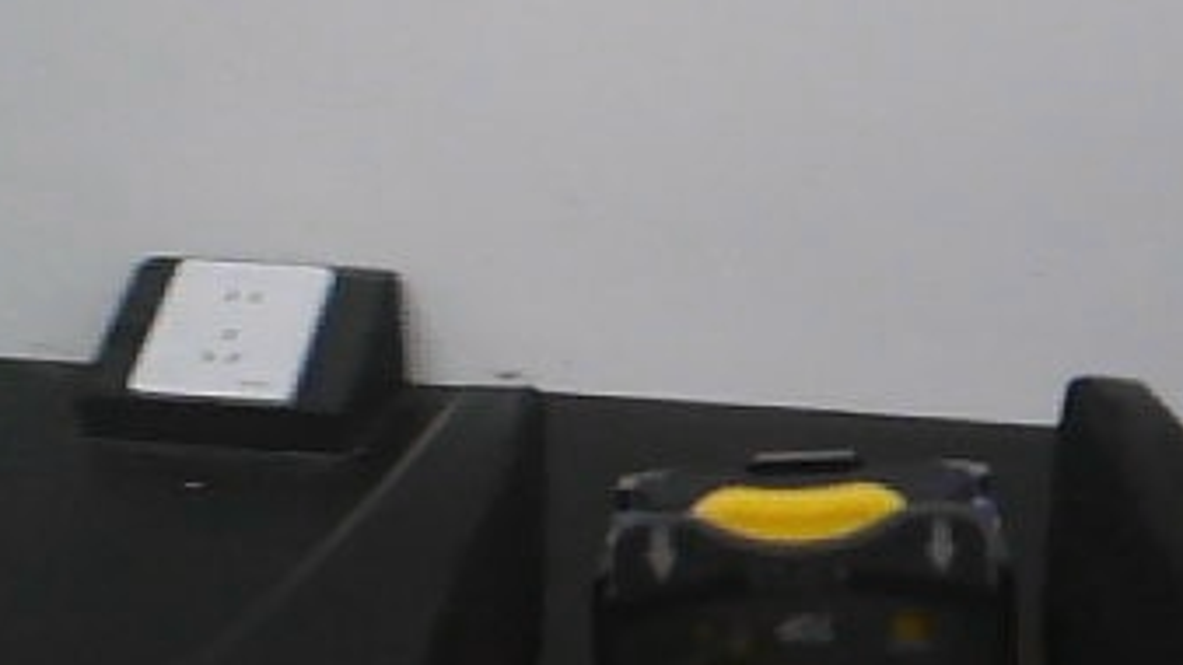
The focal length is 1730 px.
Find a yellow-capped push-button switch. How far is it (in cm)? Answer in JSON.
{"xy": [845, 505], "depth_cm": 10.8}
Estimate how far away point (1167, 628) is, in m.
0.09
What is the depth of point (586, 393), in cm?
97.5
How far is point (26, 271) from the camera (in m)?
1.00
